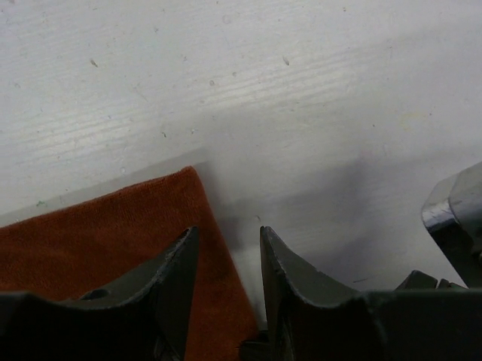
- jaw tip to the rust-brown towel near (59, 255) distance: 10 cm
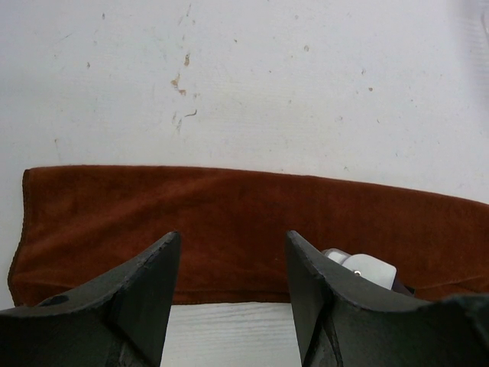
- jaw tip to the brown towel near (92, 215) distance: 21 cm
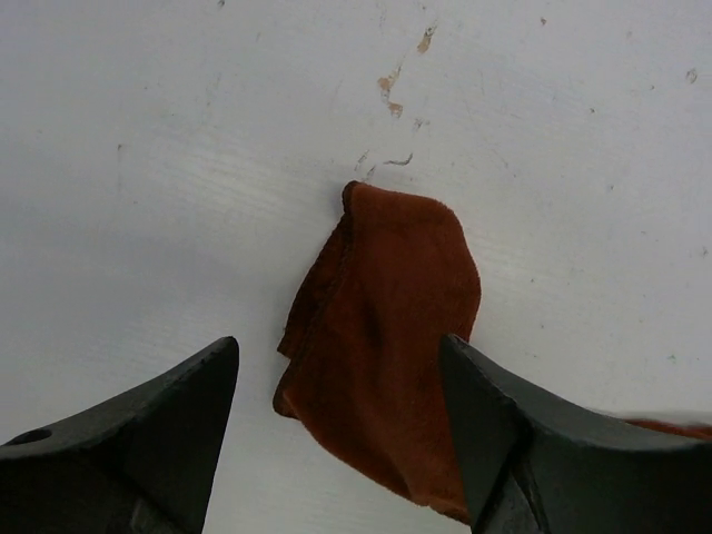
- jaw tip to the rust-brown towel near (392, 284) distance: 7 cm
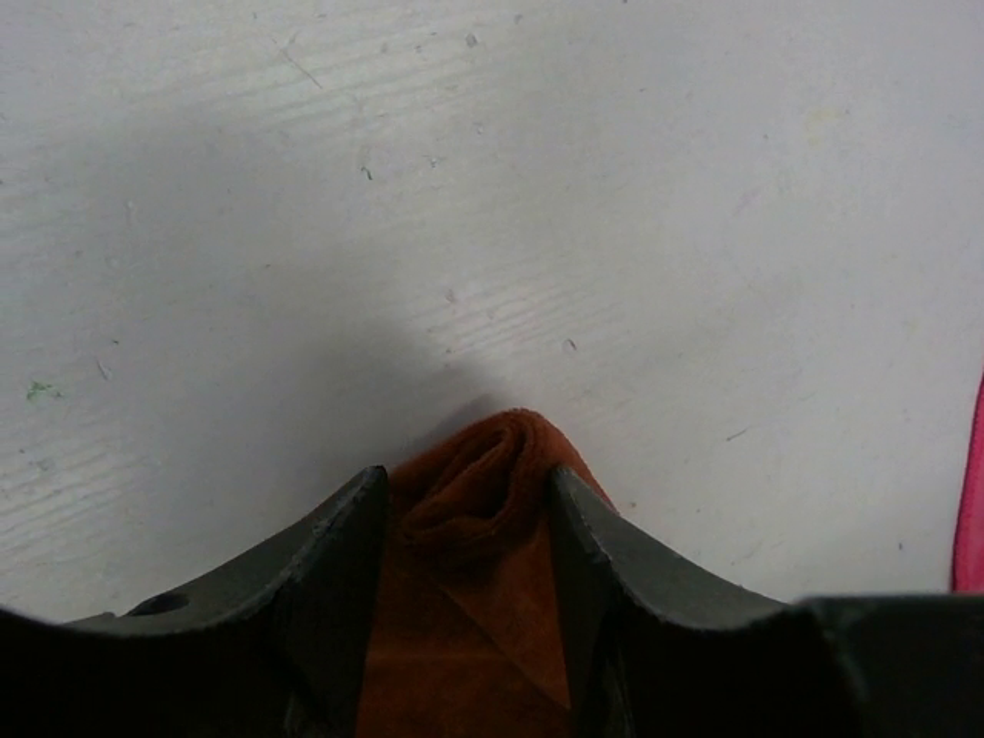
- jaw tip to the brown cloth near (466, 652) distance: 7 cm
